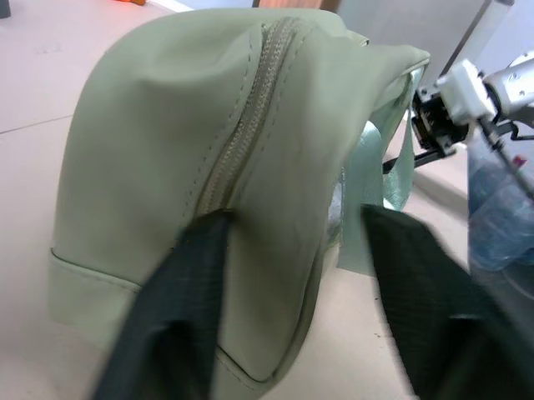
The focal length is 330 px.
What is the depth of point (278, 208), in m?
0.094
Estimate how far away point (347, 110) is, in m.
0.087
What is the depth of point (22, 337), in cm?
14.6
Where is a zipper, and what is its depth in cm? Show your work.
Pixel: (279, 37)
Edge pixels: (213, 210), (284, 17)
Span in pixels = sqrt((284 - 213)**2 + (210 - 17)**2) = 206 px
Physical span ~ 6.1 cm
Distance = focal length * physical span / span in pixels = 330 * 6.1 / 206 = 9.8 cm
